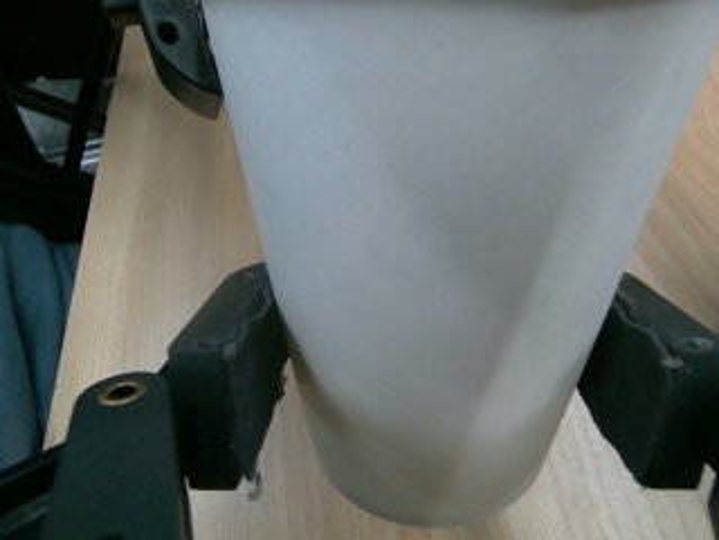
Distance of point (x=201, y=496) from the lens?
Options: 16 cm | 24 cm
16 cm
What is the distance between the camera and point (x=252, y=439)?
Options: 35 cm | 4 cm | 8 cm | 17 cm
8 cm
What's the distance from my viewpoint to point (x=324, y=388)?
Options: 4 cm | 29 cm | 15 cm | 8 cm
8 cm
